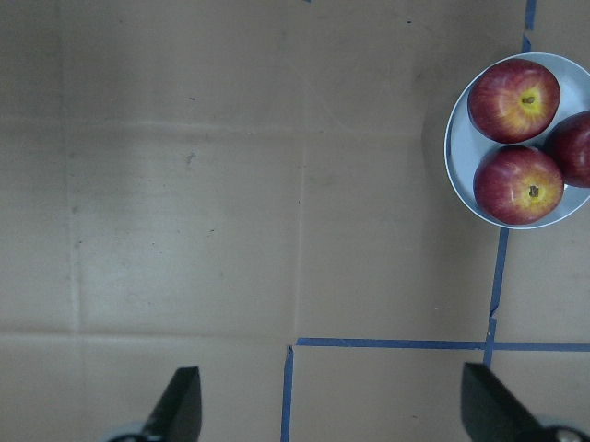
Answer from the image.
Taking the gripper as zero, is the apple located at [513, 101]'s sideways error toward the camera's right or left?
right
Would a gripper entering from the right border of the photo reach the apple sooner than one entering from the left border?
yes
